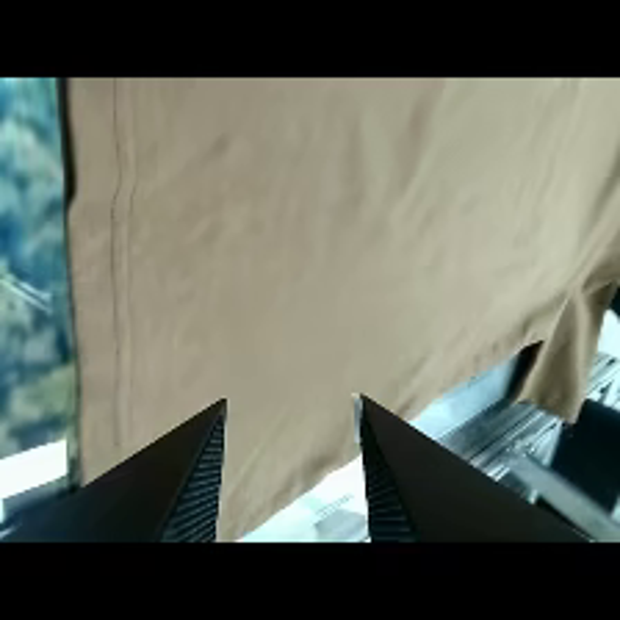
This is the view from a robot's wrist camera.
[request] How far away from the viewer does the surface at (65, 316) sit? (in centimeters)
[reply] It's roughly 18.7 cm from the lens.
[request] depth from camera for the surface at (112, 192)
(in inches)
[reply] The surface at (112, 192) sits about 7.2 in away.
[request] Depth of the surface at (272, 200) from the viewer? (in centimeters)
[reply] Roughly 23.2 cm from the viewpoint.
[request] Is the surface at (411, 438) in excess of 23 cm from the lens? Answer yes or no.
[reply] No.
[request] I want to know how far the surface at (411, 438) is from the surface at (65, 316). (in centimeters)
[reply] Approximately 12.3 cm.
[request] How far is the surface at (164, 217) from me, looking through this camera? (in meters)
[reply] Looks like 0.199 m.
